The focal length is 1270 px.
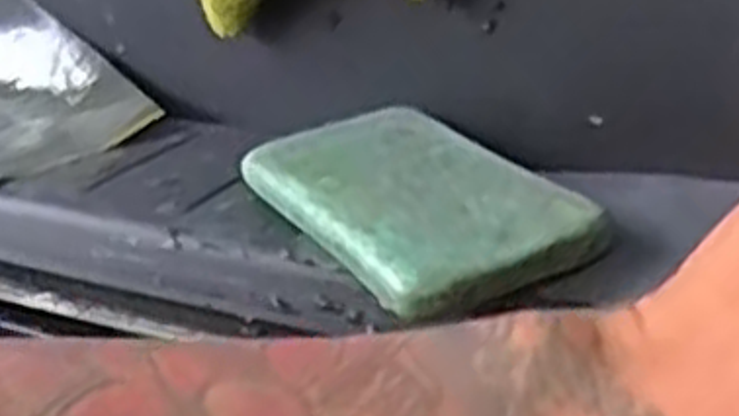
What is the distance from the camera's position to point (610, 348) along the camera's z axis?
0.725ft

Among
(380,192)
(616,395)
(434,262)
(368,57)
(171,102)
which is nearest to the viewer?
(616,395)

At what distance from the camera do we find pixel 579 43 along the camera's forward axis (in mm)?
363

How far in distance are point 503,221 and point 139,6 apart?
0.195 m

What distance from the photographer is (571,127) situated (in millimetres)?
372

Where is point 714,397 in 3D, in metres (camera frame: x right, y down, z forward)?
(0.055, 0.030, 0.206)

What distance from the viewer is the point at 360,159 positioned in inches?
14.09

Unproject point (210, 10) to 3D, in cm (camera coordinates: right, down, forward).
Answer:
(-5.2, -6.5, 41.4)

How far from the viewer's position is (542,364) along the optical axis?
0.220 meters

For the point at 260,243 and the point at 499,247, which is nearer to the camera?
the point at 499,247

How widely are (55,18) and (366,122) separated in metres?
0.160

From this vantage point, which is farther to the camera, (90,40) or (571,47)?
(90,40)

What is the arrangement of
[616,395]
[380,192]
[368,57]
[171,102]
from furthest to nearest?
1. [171,102]
2. [368,57]
3. [380,192]
4. [616,395]

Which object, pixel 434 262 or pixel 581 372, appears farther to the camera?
pixel 434 262

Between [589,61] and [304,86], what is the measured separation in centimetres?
9.9

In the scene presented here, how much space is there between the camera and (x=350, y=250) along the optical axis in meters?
0.314

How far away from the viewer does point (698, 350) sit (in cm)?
21.3

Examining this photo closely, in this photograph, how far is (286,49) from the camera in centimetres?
41.4

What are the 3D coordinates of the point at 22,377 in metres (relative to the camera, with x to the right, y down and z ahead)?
(-0.063, 0.031, 0.228)

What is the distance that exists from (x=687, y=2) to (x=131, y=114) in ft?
0.635

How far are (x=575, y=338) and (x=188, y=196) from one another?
18.2cm

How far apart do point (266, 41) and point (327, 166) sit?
0.077 meters

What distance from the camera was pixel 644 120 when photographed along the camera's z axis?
360 millimetres
